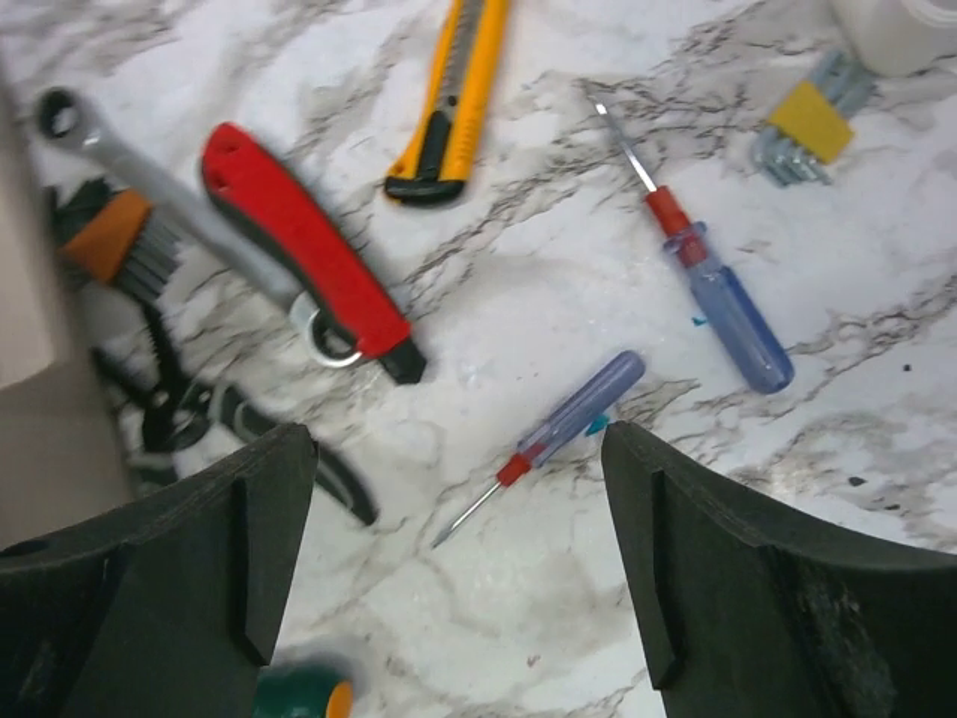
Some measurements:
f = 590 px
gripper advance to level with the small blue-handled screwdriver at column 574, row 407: 0.078 meters.
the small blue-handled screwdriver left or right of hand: Right.
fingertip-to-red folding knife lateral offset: Left 0.078 meters.
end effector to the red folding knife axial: 0.142 meters.
